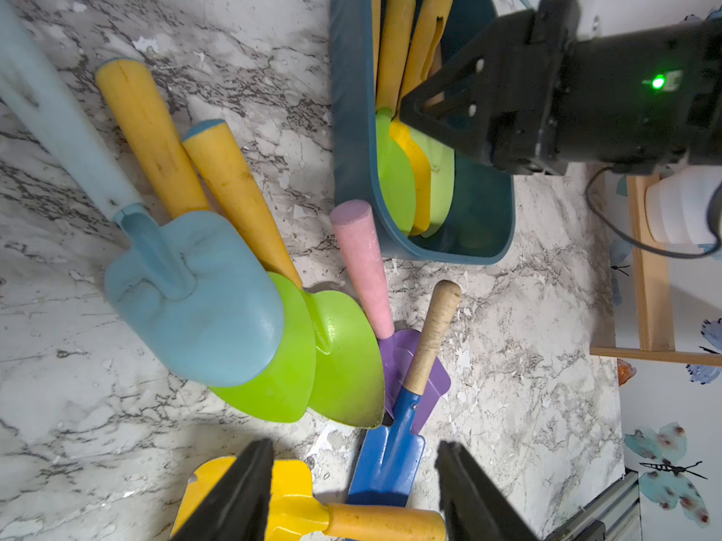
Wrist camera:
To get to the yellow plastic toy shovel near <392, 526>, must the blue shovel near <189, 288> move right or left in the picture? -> Right.
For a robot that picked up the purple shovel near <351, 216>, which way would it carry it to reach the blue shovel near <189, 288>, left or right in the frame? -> Left.
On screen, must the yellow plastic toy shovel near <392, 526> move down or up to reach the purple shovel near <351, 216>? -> Up.
